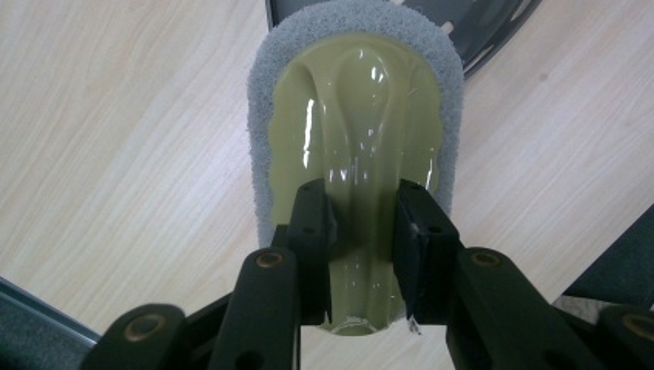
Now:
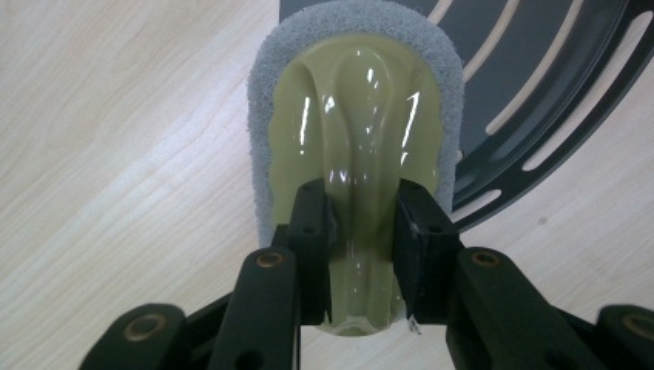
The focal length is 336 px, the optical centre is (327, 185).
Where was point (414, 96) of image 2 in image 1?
moved
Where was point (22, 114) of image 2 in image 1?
[64, 63]
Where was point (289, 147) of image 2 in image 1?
moved
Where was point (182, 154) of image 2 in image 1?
[202, 74]
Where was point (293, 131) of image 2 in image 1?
moved
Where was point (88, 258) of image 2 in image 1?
[138, 186]
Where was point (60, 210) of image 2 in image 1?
[108, 145]
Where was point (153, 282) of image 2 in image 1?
[196, 200]
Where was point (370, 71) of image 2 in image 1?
moved
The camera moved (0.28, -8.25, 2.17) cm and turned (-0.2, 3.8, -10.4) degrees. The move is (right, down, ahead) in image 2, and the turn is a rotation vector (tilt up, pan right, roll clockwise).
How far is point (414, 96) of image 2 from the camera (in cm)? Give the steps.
Match in image 1: it moved, so can't triangulate
Depth by eye ~ 10.1 cm
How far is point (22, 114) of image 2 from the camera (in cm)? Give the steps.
Match in image 1: (64, 63)
Lens distortion: small
With the camera's turn undone = (64, 63) rotated by (0.2, -3.8, 10.4) degrees = (54, 5)
Shift in y = 5 - 114 = -109 px
Pixels from centre = 5 - 185 = -180 px
Depth = (focal length * move down - pixels from centre * move ahead) / shift = (336 * (-8.25) - (-180) * 2.17) / (-109) = (-2772 - (-390.6)) / (-109) = -2381.4 / (-109) = 21.8 cm
